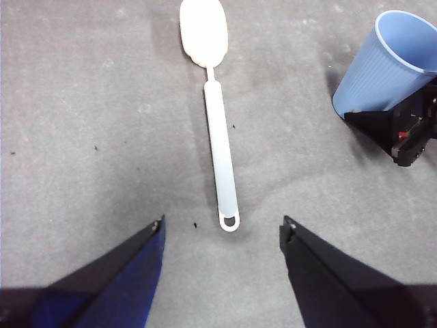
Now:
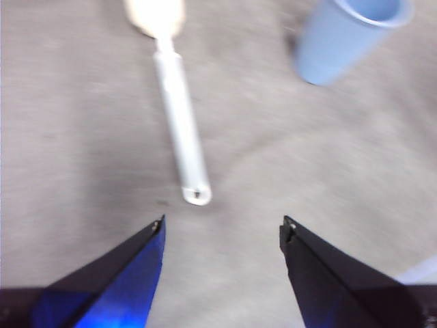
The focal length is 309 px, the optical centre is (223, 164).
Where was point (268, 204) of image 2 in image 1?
hidden
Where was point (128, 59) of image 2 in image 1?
[175, 83]
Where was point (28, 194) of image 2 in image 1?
[70, 201]
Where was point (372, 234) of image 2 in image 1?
hidden
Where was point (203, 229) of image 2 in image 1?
[230, 256]
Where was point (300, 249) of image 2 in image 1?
on the gripper
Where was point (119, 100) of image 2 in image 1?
[163, 121]
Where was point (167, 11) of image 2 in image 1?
[218, 44]
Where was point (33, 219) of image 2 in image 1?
[71, 226]
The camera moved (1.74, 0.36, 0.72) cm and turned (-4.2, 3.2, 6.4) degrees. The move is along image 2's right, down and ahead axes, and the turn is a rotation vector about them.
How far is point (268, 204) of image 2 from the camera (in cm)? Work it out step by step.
In image 1: hidden, so can't triangulate
Depth ≈ 30.3 cm
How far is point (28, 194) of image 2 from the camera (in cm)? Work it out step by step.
In image 1: (70, 201)
Lens distortion: small
Corrected for the turn = (70, 201) rotated by (4.2, -3.2, -6.4) degrees = (53, 197)
Shift in x = 53 - 28 = 25 px
Pixels from centre = 53 - 223 = -170 px
Depth = (focal length · move right - pixels from centre · move ahead) / shift = (309 · 1.74 - (-170) · 0.72) / 25 = (537.66 - (-122.4)) / 25 = 660.06 / 25 = 26.4 cm
